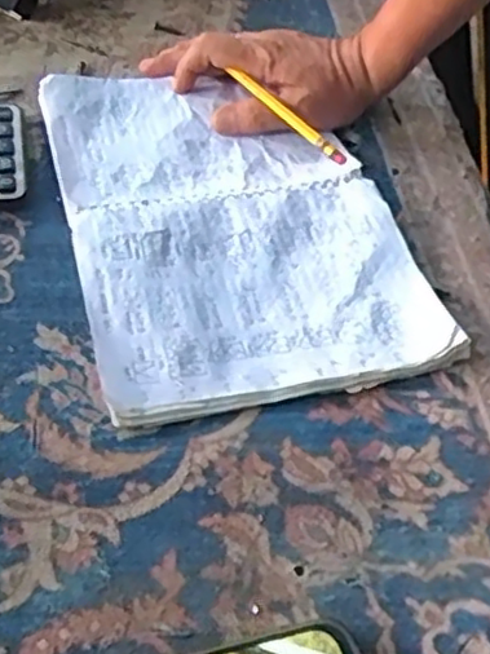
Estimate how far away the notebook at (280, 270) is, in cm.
51.2
